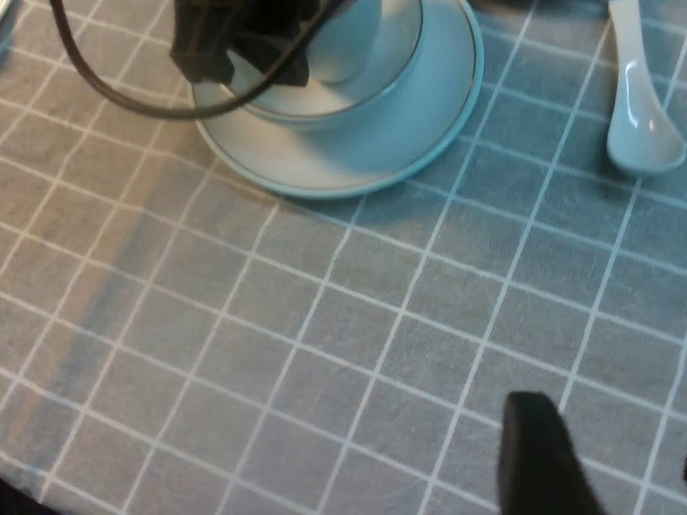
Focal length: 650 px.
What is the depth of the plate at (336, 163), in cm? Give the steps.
Actual size ≈ 15.9 cm
Opposite edges: (249, 178), (483, 51)
Apparent size = √((483 − 249)² + (178 − 51)²) = 266 px
Depth = focal length × actual size / apparent size = 650 × 15.9 / 266 = 38.9 cm
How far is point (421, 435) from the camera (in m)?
0.341
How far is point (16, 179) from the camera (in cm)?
41.9
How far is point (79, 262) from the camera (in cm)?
39.4
